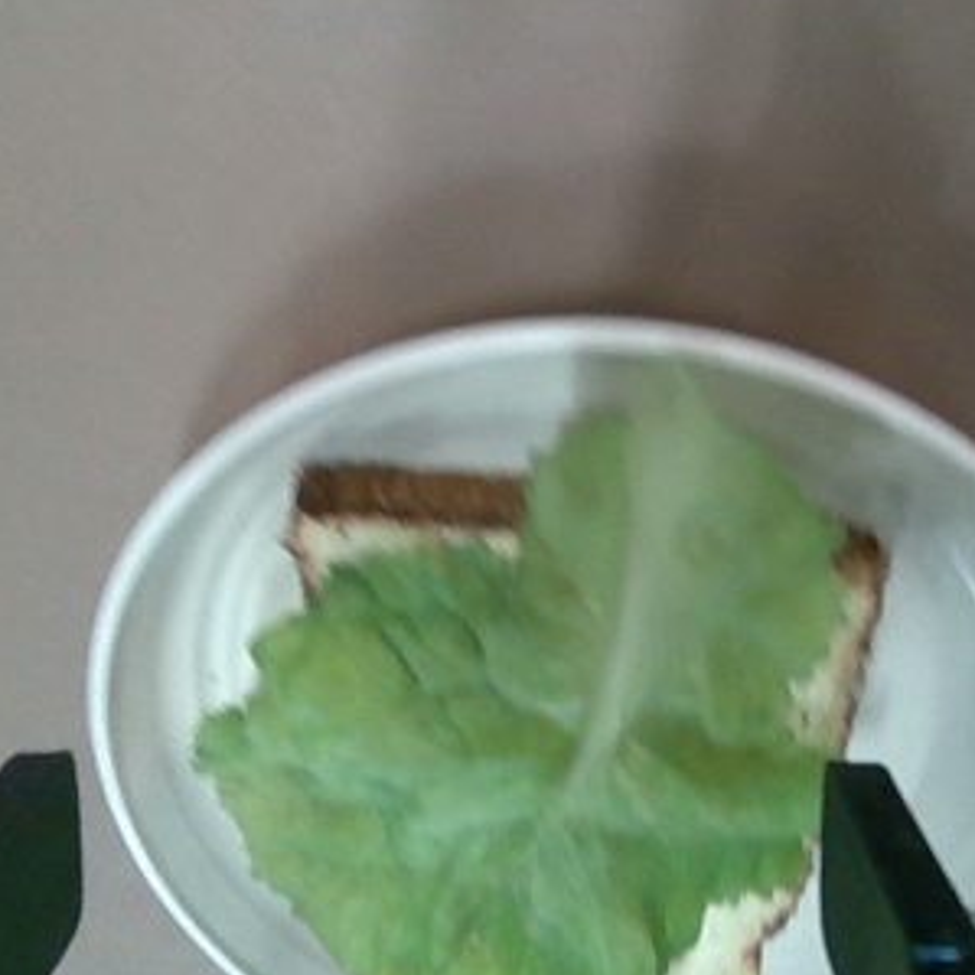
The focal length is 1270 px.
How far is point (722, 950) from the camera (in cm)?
26.6
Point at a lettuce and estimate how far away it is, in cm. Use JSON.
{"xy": [497, 771], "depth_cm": 20.7}
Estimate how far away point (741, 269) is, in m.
0.22
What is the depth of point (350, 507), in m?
0.23
